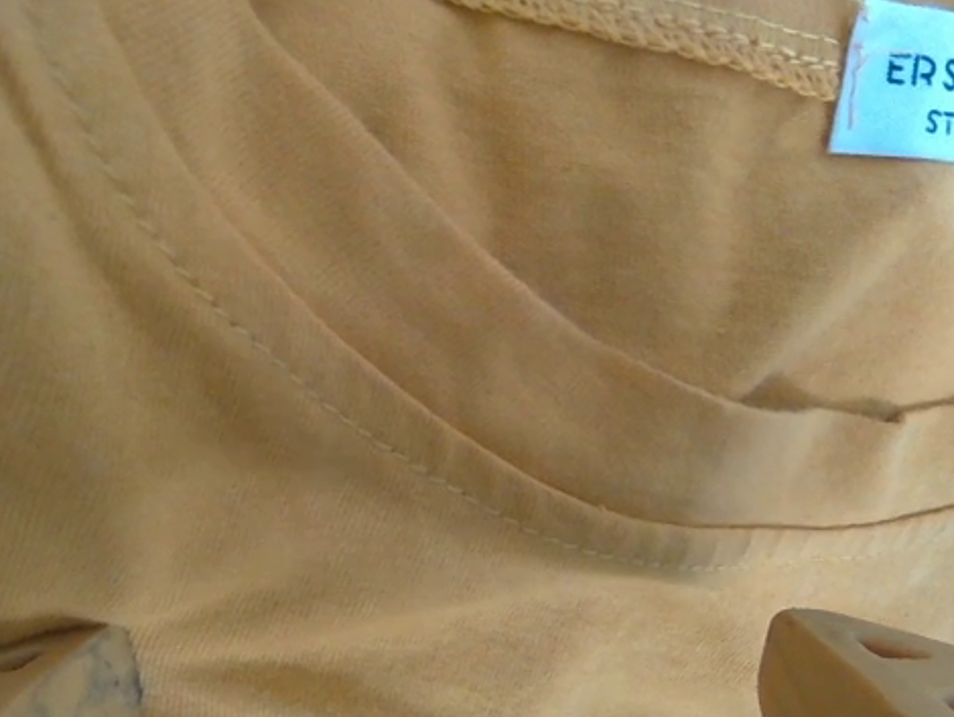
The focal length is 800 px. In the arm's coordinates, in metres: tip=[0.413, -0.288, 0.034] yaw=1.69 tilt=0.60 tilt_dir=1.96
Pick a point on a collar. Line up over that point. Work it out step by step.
Collar: at (455, 460)
Where the gripper would land: (385, 601)
Gap right in the picture ≈ 0.010 m
Gap up in the picture ≈ 0.018 m
Picture right, in the arm's axes = (cos(yaw), sin(yaw)) = (cos(1.69), sin(1.69)) = (-0.119, 0.993)
Picture up, in the arm's axes = (-sin(yaw), cos(yaw)) = (-0.993, -0.119)
Move = gap right × picture right + gap up × picture up = 0.010 × (-0.119, 0.993) + 0.018 × (-0.993, -0.119) = (-0.019, 0.008) m
Goal = tip + move = (0.413, -0.288) + (-0.019, 0.008) = (0.394, -0.280) m
Distance to move = √((-0.019)² + 0.008²) = 0.021 m
Already lined up (within 0.02 m)? 0.021 ≥ 0.02, so no
